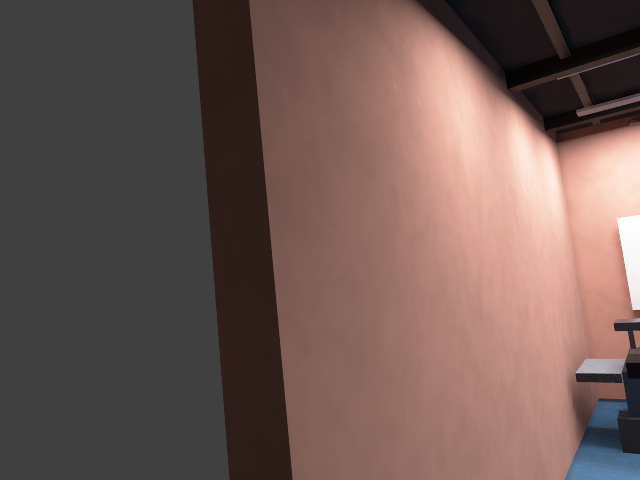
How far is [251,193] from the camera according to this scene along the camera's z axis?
169.6cm

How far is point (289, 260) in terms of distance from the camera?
5.584ft

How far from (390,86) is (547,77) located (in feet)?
10.446

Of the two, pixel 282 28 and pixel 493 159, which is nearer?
pixel 282 28

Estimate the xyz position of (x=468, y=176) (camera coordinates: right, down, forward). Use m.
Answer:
(1.118, -0.478, 3.578)

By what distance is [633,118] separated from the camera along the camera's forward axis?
23.267 ft

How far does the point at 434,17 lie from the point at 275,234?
2.618m

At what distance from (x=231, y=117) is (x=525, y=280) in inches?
146.76

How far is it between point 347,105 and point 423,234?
909 millimetres

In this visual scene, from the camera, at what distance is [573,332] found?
6350mm

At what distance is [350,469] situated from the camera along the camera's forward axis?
1816mm

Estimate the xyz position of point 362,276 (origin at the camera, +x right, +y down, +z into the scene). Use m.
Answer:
(0.188, 0.161, 2.100)

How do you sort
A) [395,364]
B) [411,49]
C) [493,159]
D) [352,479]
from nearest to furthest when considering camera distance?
[352,479] < [395,364] < [411,49] < [493,159]

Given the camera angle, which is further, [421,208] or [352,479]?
[421,208]

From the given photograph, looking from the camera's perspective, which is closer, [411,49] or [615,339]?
[411,49]

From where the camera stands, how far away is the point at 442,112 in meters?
3.307

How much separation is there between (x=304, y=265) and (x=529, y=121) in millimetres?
5257

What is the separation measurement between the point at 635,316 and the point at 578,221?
1.605 meters

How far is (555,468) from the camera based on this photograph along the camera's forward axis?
444.5cm

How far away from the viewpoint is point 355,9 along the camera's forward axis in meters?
2.433

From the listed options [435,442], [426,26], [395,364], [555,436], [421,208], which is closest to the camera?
[395,364]

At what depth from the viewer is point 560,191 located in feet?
23.815

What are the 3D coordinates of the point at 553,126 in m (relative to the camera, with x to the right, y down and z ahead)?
(3.355, -1.631, 6.826)
